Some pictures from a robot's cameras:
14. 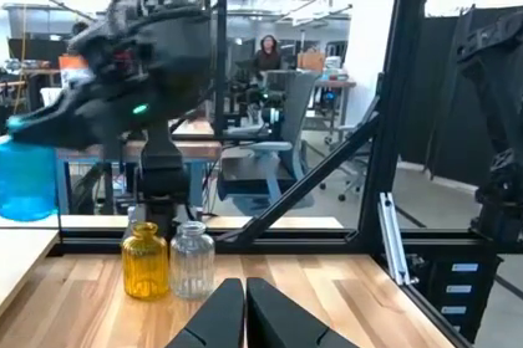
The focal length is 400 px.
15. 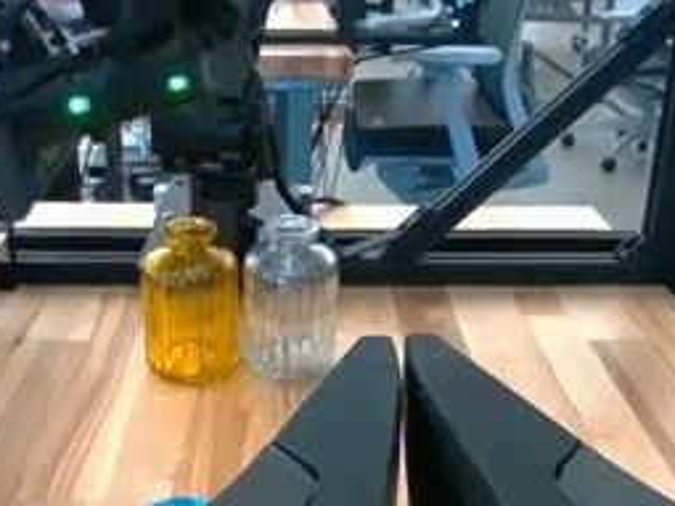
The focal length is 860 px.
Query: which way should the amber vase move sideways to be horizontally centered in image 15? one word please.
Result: right
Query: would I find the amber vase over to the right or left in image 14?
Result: left
